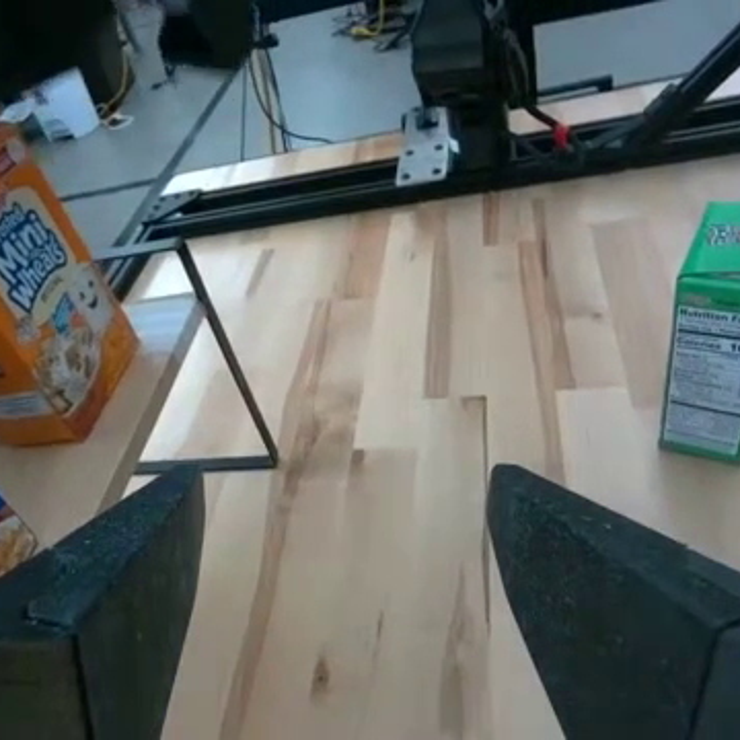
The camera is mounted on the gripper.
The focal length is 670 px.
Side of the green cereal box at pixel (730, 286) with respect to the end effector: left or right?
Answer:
right
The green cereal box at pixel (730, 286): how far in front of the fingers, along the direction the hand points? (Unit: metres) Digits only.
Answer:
0.20
